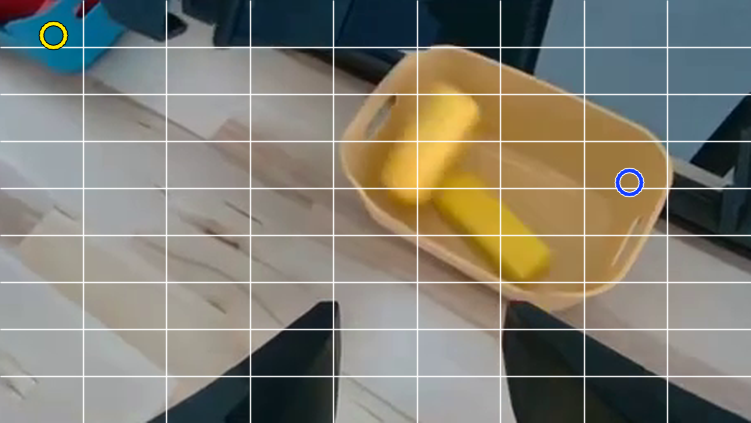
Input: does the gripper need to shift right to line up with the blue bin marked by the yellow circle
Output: No.
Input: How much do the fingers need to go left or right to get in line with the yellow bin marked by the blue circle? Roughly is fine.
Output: Right by 13 cm.
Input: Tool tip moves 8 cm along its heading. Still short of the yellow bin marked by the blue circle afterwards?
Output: Yes.
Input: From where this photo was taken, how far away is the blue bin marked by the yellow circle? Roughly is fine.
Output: ~37 cm.
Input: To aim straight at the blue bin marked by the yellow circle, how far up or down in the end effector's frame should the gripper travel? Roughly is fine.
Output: Up by 5 cm.
